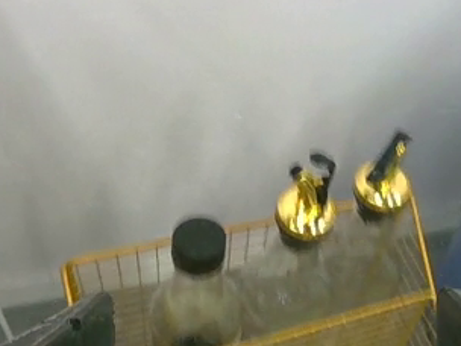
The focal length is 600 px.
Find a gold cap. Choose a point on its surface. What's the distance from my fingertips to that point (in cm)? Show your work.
Where the fingertips would meet: at (272, 307), depth ~ 14.9 cm
Gold cap: at (382, 188), depth ~ 35.9 cm
Forward = object depth - fingertip depth = 35.9 - 14.9 = 21.0 cm
Right of the fingertips ~ 6.3 cm
Down from the fingertips ~ -4.4 cm
Straight-line distance = sqrt(forward**2 + right**2 + down**2) = sqrt(21.0**2 + 6.3**2 + (-4.4)**2) = 22.4 cm
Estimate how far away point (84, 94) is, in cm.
47.1
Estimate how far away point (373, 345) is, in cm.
50.3
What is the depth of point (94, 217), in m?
0.586
